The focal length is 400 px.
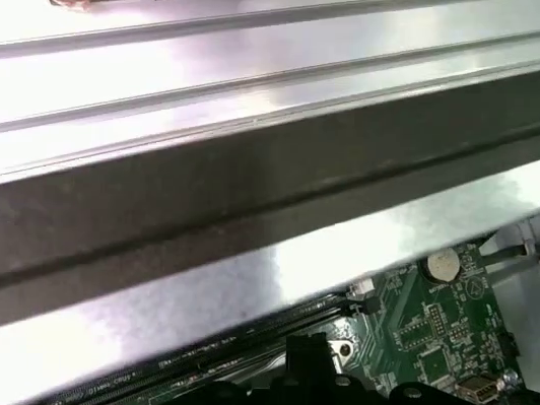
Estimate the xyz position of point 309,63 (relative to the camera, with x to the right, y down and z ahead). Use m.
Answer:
(0.024, -0.084, 0.242)

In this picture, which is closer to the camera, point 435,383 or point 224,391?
point 224,391

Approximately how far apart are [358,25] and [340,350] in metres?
0.20

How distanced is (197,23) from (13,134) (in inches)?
4.37

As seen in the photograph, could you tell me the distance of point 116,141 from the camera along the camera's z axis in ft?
0.65

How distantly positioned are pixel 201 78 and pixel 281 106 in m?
0.05

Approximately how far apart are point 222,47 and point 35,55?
9.6cm

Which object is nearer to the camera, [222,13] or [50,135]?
[50,135]

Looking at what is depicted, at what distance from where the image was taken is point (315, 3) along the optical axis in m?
0.25

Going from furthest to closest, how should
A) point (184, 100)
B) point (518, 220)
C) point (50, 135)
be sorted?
point (184, 100), point (50, 135), point (518, 220)

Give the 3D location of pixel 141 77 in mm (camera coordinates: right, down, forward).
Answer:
(-68, -67, 216)

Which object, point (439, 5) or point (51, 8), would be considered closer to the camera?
point (51, 8)

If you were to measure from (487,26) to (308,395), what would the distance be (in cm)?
28.4

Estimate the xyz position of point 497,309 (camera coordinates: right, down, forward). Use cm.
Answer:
(12.8, 6.0, 22.0)

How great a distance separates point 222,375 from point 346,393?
0.09 metres

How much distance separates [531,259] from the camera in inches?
9.82

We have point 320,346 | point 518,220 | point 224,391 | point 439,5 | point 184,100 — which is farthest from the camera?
point 439,5

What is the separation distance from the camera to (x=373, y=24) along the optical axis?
257mm

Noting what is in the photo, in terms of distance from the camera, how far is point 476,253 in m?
0.22

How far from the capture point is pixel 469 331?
0.21 meters

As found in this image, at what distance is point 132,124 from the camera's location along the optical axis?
205 millimetres

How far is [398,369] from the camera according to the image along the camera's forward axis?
200 millimetres

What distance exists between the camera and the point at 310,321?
19.1 centimetres
